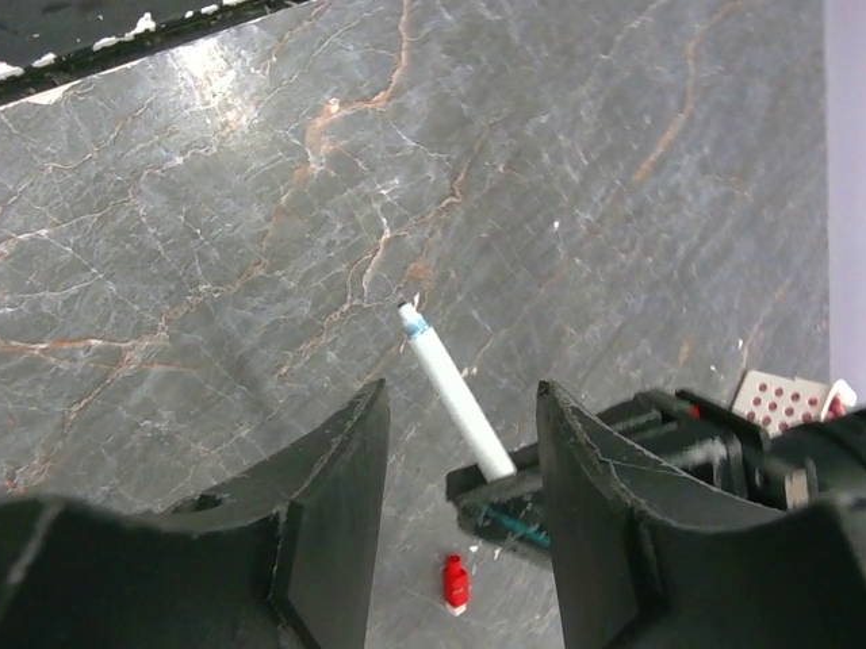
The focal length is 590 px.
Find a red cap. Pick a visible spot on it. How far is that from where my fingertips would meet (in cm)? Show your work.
Where the fingertips would meet: pixel (463, 392), depth ≈ 15.0 cm
Red cap: pixel (453, 571), depth ≈ 37.4 cm
Ahead = object depth − fingertip depth = 37.4 − 15.0 = 22.4 cm
Right of the fingertips ≈ -0.8 cm
Down from the fingertips ≈ 14.0 cm
Distance = √(ahead² + right² + down²) = √(22.4² + (-0.8)² + 14.0²) = 26.4 cm
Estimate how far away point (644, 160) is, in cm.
41.1
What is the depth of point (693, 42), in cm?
41.5
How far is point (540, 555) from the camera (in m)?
0.187
